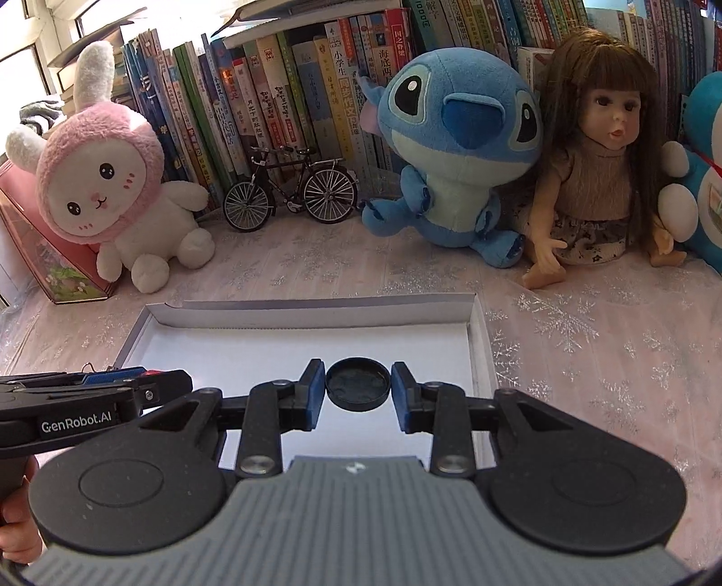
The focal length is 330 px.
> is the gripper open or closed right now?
closed on a round black object
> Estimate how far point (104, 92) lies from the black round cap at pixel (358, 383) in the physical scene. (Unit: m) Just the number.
0.38
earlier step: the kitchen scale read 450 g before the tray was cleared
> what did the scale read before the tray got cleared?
450 g
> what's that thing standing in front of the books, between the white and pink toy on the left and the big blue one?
it's a small black model bicycle.
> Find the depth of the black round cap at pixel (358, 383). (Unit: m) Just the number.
0.14
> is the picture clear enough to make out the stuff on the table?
yes, it's fairly sharp and lit well enough to see the objects clearly.
